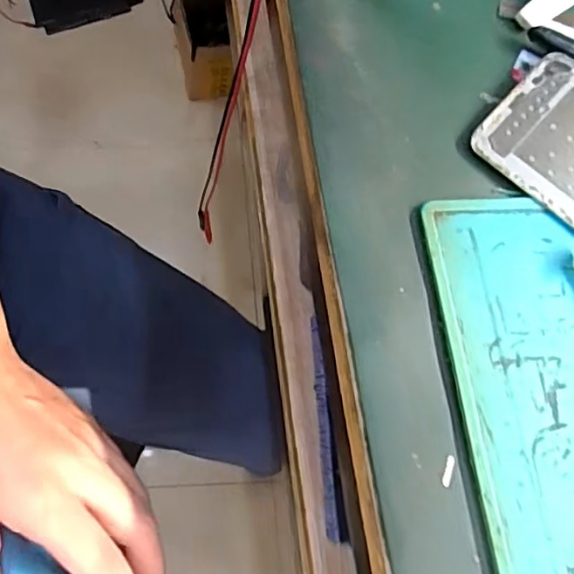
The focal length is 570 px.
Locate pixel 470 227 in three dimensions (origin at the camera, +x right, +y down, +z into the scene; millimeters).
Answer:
(79, -31, 277)

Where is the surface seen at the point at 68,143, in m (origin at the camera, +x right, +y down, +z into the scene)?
(-0.434, -0.287, 1.033)

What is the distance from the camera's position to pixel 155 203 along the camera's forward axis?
109.6 cm

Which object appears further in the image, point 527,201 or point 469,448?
point 527,201

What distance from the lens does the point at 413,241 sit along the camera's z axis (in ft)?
0.889

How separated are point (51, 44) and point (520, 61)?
1.037 m

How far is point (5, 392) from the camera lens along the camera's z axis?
0.279 m

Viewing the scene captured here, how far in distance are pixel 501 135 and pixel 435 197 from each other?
4.6 cm

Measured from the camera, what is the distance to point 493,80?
30.0 cm

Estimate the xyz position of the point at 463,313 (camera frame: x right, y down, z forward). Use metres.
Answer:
(0.071, 0.006, 0.268)

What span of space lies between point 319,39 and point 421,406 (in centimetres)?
17.6

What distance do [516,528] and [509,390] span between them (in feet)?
0.159

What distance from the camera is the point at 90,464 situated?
285 millimetres

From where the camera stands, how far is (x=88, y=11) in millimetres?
1063

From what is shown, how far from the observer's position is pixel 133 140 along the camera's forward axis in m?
1.061

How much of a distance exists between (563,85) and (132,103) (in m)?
0.937

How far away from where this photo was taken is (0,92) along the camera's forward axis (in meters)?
0.998

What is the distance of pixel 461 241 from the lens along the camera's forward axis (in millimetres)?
275

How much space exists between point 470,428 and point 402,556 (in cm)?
5.4
